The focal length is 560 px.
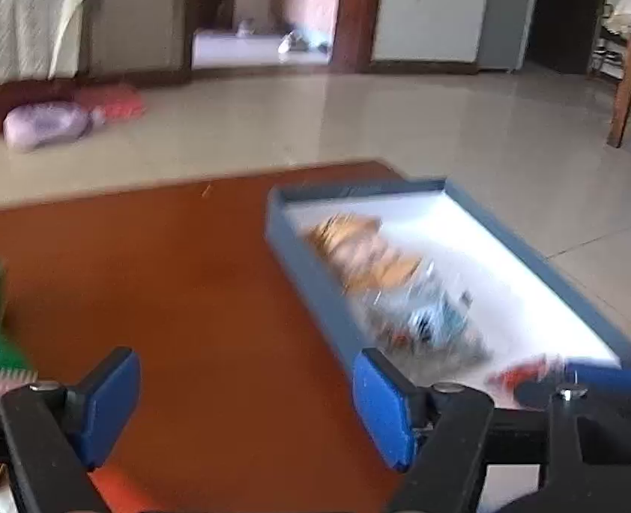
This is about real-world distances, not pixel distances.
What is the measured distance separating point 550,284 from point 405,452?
12.98 inches

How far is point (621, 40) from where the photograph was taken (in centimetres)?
381.4

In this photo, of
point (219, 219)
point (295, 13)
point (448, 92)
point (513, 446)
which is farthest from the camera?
point (295, 13)

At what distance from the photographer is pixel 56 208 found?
461 mm

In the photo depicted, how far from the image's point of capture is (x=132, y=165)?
1600mm

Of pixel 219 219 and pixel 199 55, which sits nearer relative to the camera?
pixel 219 219

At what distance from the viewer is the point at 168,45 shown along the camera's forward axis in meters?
2.204

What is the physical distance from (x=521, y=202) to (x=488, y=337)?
1511 mm

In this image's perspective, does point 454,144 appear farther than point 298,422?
Yes

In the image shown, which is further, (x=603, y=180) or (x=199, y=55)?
(x=199, y=55)

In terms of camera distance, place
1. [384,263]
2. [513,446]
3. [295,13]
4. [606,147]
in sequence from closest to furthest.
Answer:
[513,446] → [384,263] → [606,147] → [295,13]

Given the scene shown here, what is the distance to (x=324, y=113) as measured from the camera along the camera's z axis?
87.73 inches

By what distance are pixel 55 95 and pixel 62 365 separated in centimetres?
168.8

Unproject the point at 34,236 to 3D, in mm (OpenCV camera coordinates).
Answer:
(-229, -15, 418)

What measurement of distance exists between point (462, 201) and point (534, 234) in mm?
1209

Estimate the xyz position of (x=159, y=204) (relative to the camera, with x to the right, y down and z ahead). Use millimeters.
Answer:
(-140, -47, 489)

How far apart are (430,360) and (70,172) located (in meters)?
1.437

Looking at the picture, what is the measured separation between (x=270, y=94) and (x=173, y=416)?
221.1 cm

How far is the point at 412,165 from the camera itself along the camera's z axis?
1.879 meters

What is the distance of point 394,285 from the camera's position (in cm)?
37.4

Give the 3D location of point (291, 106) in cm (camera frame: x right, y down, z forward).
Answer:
(-9.1, -61.9, 225.6)

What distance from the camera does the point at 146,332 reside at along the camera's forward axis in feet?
1.143

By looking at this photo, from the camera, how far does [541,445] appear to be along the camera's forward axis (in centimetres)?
9.1
